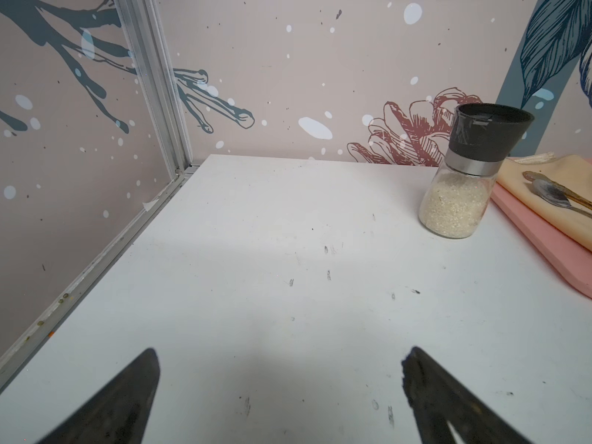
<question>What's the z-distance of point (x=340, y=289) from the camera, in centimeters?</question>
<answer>25.2</answer>
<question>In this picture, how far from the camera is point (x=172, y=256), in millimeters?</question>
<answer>281</answer>
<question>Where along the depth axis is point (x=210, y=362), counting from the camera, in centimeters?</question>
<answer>19.7</answer>
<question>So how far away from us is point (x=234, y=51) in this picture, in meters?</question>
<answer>0.397</answer>
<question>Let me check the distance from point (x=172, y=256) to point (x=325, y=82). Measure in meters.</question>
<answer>0.343</answer>
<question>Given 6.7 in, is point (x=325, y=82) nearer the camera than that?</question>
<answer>No</answer>
